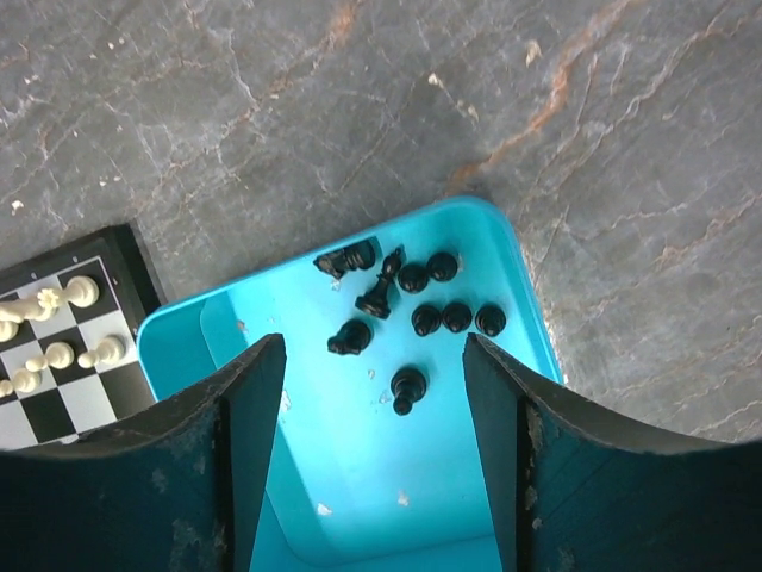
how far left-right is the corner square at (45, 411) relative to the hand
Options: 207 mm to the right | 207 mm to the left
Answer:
207 mm to the left
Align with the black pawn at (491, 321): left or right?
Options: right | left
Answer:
right
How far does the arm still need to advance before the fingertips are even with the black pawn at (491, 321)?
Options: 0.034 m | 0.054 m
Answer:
0.054 m
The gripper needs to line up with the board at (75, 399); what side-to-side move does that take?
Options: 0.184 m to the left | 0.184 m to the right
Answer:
0.184 m to the left
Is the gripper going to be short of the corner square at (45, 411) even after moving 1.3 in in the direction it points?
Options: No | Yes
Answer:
Yes
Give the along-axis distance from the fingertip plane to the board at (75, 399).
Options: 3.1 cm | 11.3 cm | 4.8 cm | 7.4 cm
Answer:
4.8 cm
